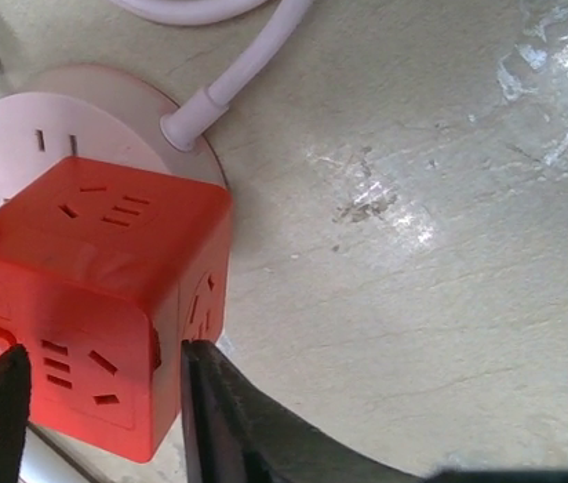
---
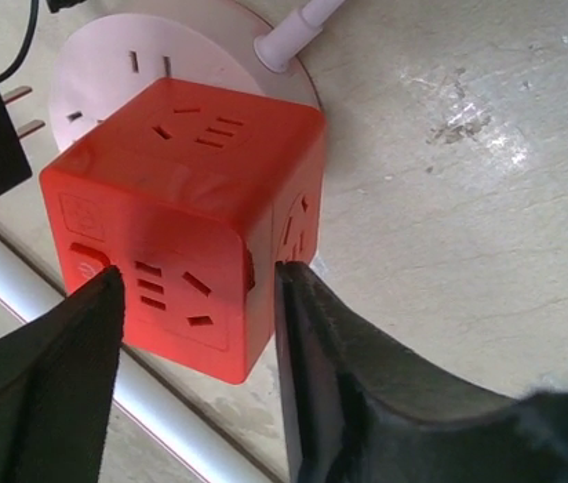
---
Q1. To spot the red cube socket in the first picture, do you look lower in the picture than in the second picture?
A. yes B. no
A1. A.

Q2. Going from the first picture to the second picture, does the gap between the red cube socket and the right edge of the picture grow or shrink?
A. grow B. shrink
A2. B.

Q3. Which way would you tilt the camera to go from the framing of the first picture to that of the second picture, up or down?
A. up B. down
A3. B.

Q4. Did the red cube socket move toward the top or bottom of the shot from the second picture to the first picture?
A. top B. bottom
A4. B.

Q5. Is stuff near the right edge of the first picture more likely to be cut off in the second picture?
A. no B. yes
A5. B.

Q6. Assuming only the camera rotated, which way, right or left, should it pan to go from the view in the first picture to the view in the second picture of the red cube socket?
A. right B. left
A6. B.

